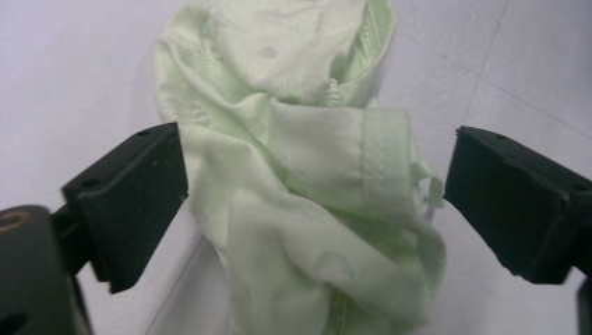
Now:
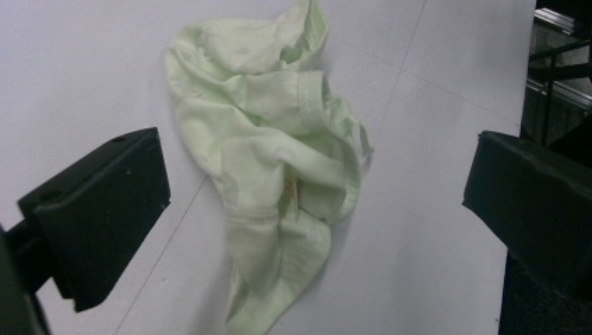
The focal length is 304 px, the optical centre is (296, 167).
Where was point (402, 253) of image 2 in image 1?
out of view
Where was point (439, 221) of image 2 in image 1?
[522, 302]
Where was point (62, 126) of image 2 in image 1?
[9, 148]
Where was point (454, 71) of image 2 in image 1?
[551, 82]
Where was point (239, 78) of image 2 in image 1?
[260, 99]
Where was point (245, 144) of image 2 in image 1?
[266, 228]
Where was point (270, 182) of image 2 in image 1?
[306, 308]
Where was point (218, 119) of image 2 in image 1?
[226, 160]
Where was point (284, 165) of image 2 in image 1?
[332, 286]
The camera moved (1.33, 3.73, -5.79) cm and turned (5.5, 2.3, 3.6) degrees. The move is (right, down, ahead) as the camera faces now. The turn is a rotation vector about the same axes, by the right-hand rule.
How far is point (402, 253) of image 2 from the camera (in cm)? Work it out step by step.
Match in image 1: out of view, so can't triangulate
Depth ≈ 19.0 cm
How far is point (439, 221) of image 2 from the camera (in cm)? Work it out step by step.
Match in image 1: (522, 302)
Lens distortion: small
With the camera's turn undone = (522, 302) rotated by (-5.5, -2.3, -3.6) degrees = (522, 319)
Disparity in y = 319 - 221 = 98 px
Pixels from centre = 319 - 167 = 152 px
Depth = (focal length × move down - pixels from centre × move ahead) / disparity = (304 × 3.73 - 152 × (-5.79)) / 98 = (1133.92 - (-880.08)) / 98 = 2014 / 98 = 20.6 cm
